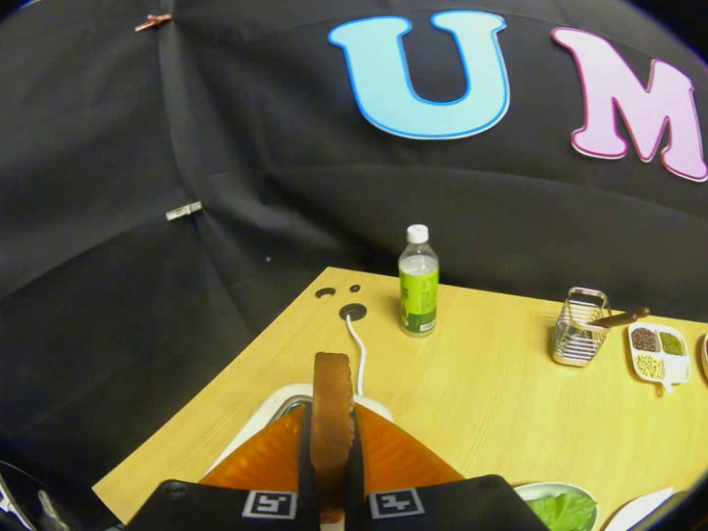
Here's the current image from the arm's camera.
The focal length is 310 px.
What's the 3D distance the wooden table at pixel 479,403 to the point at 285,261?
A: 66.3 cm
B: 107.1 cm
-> A
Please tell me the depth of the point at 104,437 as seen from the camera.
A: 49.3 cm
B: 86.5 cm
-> A
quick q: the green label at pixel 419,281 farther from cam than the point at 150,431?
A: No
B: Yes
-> A
